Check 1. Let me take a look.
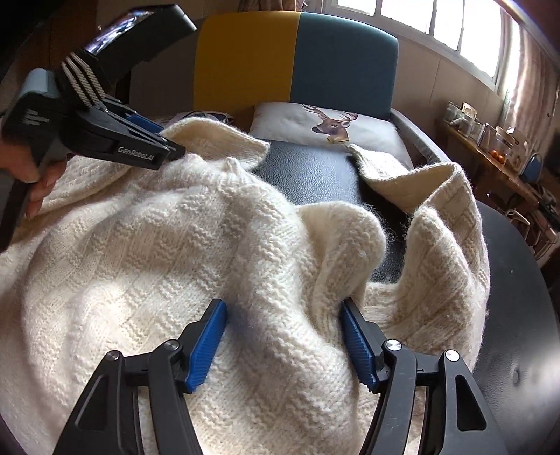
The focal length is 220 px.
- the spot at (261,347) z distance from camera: 93 mm
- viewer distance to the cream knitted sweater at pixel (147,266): 130 mm
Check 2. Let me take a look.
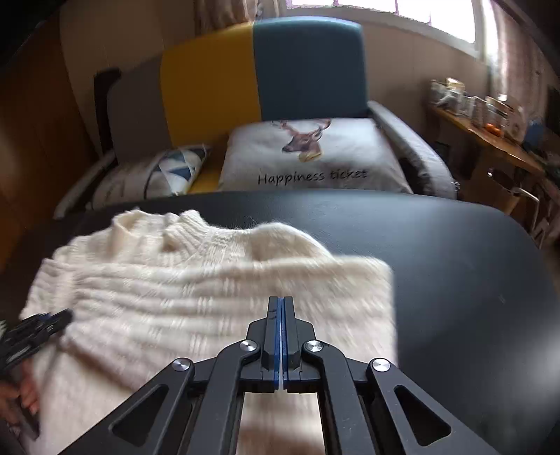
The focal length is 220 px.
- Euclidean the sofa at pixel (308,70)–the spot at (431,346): 775 mm
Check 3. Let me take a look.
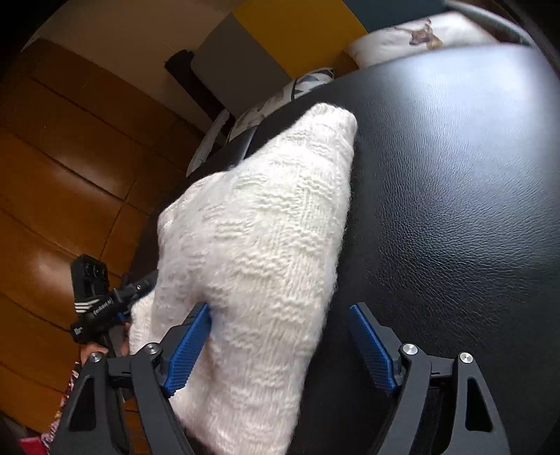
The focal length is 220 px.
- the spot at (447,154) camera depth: 116 mm
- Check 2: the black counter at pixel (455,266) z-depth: 172 mm
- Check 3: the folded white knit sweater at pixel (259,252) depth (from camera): 111 mm
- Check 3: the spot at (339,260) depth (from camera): 148 mm
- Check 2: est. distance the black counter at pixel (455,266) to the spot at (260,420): 229 mm
